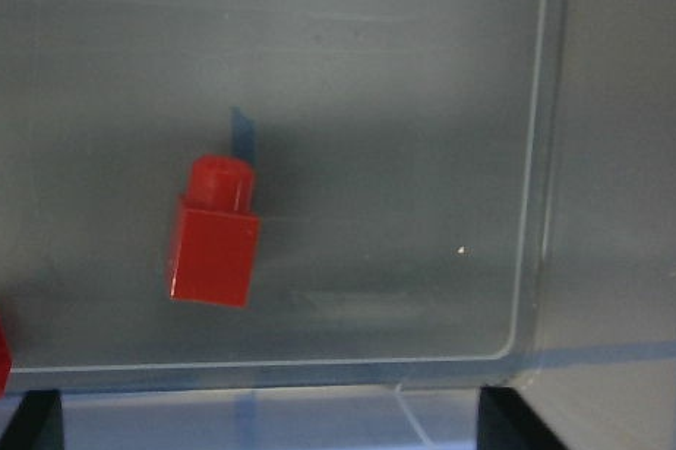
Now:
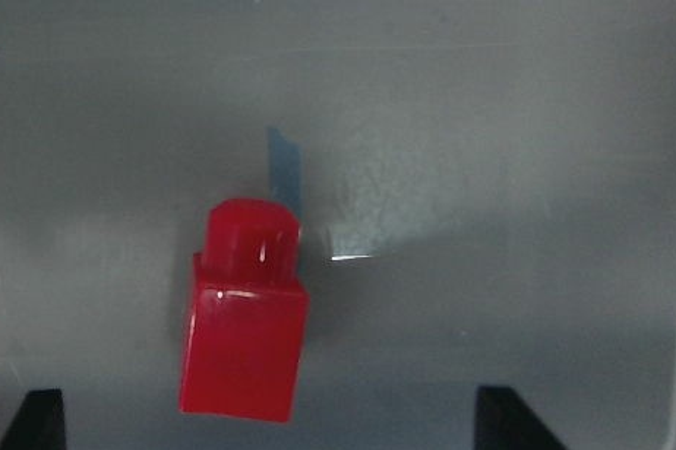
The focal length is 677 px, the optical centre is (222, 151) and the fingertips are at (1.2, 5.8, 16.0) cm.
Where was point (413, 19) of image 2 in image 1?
[335, 34]
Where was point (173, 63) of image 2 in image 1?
[165, 59]
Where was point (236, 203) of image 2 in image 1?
[211, 157]
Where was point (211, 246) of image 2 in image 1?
[192, 185]
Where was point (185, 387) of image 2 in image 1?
[175, 279]
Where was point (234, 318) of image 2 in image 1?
[209, 233]
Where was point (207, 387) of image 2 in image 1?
[189, 279]
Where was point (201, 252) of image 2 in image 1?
[184, 191]
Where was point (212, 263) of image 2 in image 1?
[193, 197]
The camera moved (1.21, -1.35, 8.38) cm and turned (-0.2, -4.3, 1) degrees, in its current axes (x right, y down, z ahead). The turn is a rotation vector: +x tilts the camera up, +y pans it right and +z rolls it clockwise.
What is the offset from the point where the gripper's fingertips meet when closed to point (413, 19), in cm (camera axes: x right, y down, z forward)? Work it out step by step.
In image 1: (335, 34)
Lens distortion: small
Corrected for the turn = (335, 34) rotated by (0.2, 4.3, -1) degrees = (386, 27)
Shift in x = 386 - 413 = -27 px
Pixels from centre = 386 - 222 = 164 px
Depth = (focal length * move right - pixels from centre * move ahead) / shift = (677 * 1.21 - 164 * 8.38) / (-27) = (819.17 - 1374.32) / (-27) = -555.15 / (-27) = 20.6 cm
Right of the camera = (x - centre x) * depth / focal length = (413 - 222) * 20.6 / 677 = 5.8 cm
Down from the camera = (y - centre y) * depth / focal length = (19 - 151) * 20.6 / 677 = -4.0 cm
From the fingertips = (right, down, depth) - fingertips = (5.8, -4.0, 20.6) - (1.2, 5.8, 16.0) = (4.6, -9.8, 4.6) cm
Would closing now pinch that exact spot? no
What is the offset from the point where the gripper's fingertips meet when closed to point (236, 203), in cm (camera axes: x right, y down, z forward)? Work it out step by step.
In image 1: (211, 157)
Lens distortion: small
Corrected for the turn = (211, 157) rotated by (0.2, 4.3, -1) degrees = (262, 154)
Shift in y = 154 - 203 = -49 px
Pixels from centre = 154 - 151 = 3 px
Depth = (focal length * move down - pixels from centre * move ahead) / shift = (677 * (-1.35) - 3 * 8.38) / (-49) = (-913.95 - 25.14) / (-49) = -939.09 / (-49) = 19.2 cm
Right of the camera = (x - centre x) * depth / focal length = (236 - 222) * 19.2 / 677 = 0.4 cm
Down from the camera = (y - centre y) * depth / focal length = (203 - 151) * 19.2 / 677 = 1.5 cm
From the fingertips = (right, down, depth) - fingertips = (0.4, 1.5, 19.2) - (1.2, 5.8, 16.0) = (-0.8, -4.3, 3.2) cm
Would closing now pinch that exact spot? no
